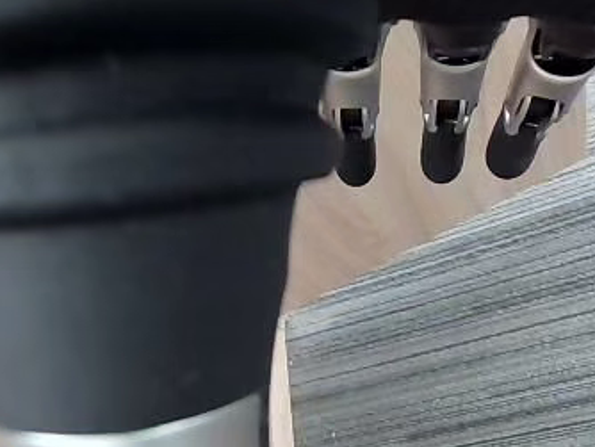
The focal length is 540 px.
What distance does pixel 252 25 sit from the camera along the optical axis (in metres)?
0.054

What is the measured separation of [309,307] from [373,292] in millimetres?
96

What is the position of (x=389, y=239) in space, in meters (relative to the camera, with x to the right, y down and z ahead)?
(0.108, 0.020, 0.630)

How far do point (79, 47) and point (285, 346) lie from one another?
70.0 cm

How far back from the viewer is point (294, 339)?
0.724m

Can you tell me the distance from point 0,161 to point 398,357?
0.631m

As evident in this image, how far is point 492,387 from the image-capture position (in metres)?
0.569

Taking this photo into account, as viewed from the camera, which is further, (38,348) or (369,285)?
(369,285)

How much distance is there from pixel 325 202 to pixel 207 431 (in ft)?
1.573

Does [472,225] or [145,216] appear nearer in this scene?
[145,216]

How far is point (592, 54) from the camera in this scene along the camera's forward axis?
0.353 ft

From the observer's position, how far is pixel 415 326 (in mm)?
646

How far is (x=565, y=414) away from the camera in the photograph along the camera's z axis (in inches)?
20.46

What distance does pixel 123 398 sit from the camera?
55mm

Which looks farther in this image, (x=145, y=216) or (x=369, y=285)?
(x=369, y=285)

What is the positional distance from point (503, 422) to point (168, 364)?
58.2 cm

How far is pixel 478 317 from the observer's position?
2.006ft

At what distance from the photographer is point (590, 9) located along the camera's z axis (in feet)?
0.279

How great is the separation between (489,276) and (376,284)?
147 millimetres

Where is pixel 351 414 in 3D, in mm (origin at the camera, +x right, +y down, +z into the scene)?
(66, 237, 638)

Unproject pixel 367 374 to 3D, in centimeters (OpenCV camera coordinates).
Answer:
(8.7, 19.1, 64.9)
